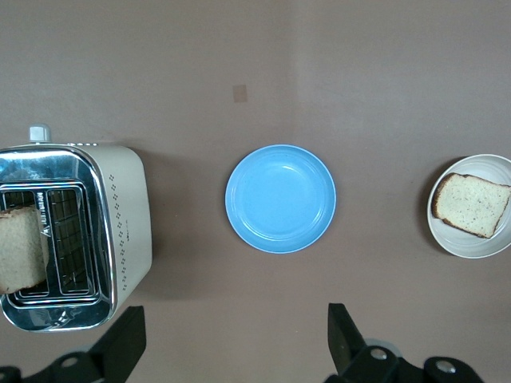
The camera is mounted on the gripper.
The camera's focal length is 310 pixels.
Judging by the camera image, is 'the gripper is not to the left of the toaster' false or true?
True.
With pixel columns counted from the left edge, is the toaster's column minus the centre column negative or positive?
Negative.
